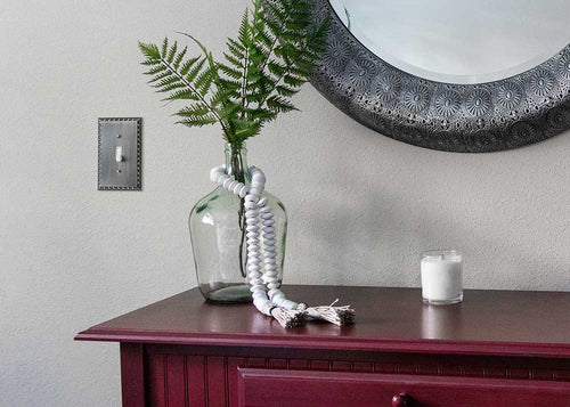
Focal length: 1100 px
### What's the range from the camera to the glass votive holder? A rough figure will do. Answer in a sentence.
That's 1.7 m.

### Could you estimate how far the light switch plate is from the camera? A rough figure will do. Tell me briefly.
Around 2.0 m.

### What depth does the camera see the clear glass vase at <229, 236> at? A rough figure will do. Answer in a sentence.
I'd say 1.7 m.

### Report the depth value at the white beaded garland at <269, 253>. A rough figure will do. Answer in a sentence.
The camera is 1.7 m from the white beaded garland at <269, 253>.

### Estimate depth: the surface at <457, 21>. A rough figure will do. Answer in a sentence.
The depth is 1.8 m.

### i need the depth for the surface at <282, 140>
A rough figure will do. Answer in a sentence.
The camera is 2.0 m from the surface at <282, 140>.

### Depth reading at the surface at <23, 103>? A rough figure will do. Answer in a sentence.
The depth is 2.1 m.

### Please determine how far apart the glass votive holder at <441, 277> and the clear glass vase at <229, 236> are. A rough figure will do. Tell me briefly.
Somewhere around 0.3 m.

